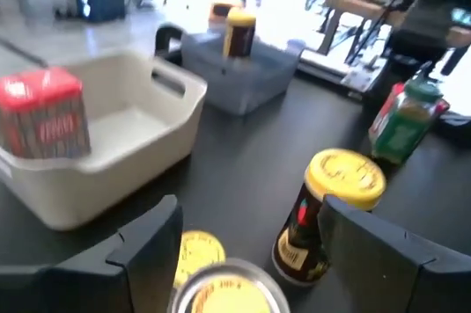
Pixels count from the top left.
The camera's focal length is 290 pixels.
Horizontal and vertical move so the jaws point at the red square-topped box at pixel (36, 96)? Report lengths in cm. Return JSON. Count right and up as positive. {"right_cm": -17.0, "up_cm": 2.5}
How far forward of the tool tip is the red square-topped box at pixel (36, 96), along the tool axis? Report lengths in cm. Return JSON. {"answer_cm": 14.7}
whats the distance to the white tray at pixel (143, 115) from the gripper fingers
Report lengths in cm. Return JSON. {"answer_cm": 31.2}
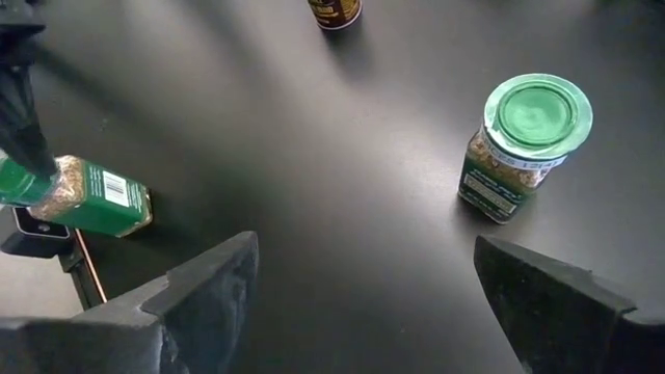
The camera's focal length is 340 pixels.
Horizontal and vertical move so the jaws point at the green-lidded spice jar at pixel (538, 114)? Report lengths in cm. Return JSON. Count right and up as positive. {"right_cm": 8.1, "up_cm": 3.4}
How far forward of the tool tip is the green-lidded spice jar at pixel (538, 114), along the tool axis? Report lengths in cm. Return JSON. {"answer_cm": 5.9}
